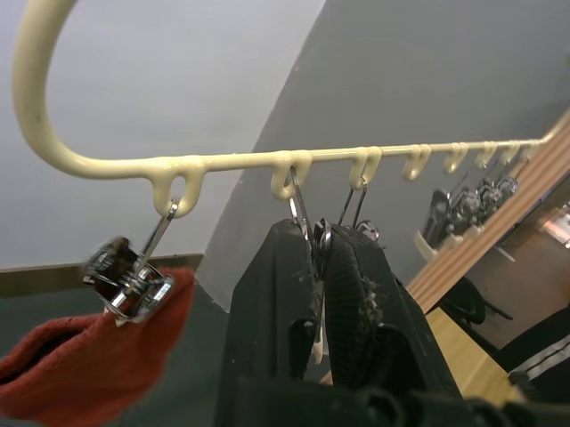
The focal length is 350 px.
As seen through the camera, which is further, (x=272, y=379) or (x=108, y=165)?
(x=108, y=165)

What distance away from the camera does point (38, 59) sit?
0.248 feet

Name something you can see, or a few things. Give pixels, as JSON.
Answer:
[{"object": "metal clip", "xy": [300, 205]}]

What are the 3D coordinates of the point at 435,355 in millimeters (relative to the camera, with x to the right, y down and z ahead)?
(28, 26, 63)

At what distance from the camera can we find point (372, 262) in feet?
0.25

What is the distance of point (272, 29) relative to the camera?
2.504 ft

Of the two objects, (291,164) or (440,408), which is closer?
(440,408)

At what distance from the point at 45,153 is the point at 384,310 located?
0.285 feet

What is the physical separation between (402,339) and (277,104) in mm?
876

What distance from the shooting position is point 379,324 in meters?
0.06

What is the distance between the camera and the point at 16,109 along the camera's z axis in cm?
8.1

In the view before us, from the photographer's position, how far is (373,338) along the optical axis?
64mm

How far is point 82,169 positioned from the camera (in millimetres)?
97

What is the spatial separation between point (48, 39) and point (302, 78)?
81.1cm

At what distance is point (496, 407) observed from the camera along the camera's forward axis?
53mm

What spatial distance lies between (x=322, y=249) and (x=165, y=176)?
5.3cm

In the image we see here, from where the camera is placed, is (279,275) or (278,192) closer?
(279,275)

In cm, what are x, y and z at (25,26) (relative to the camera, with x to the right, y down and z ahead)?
(-5.4, -3.9, 7.3)
